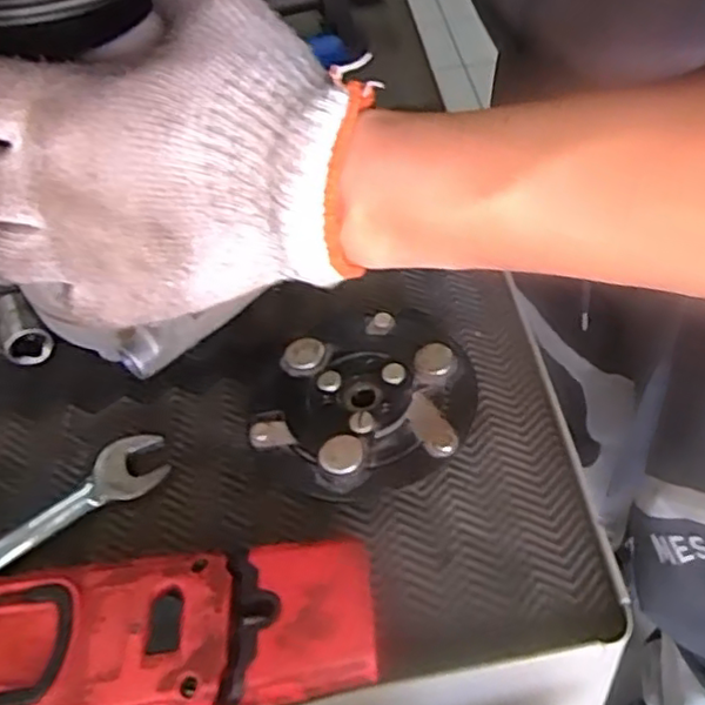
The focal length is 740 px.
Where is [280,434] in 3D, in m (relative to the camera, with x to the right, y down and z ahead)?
(-0.029, 0.034, 0.333)

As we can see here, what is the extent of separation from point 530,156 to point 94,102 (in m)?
0.144

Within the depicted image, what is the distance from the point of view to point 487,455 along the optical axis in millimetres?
327

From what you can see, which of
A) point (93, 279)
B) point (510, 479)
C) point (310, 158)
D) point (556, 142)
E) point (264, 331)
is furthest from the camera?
point (264, 331)

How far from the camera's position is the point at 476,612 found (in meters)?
0.287

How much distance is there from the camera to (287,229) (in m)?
0.257

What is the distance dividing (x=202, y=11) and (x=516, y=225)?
0.467 ft

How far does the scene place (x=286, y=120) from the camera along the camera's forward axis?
0.249 meters

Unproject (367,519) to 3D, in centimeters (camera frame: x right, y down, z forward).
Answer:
(0.8, 6.9, 31.8)

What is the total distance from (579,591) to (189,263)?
0.630 feet

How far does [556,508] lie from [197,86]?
21.5 centimetres

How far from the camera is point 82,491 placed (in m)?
0.347

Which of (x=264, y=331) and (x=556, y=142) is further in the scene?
(x=264, y=331)

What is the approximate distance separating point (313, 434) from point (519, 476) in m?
0.092

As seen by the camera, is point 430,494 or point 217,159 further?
point 430,494

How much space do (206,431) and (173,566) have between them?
3.41 inches

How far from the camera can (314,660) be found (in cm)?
26.2

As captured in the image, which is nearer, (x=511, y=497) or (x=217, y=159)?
(x=217, y=159)

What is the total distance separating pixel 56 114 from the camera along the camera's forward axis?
0.828 ft

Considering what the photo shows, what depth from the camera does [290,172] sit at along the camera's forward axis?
0.245 m

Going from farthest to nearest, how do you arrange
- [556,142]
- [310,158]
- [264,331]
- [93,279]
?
[264,331], [93,279], [310,158], [556,142]

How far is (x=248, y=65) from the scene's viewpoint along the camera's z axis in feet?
0.842

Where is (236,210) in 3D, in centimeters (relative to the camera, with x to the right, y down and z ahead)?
(-3.9, -5.0, 26.1)
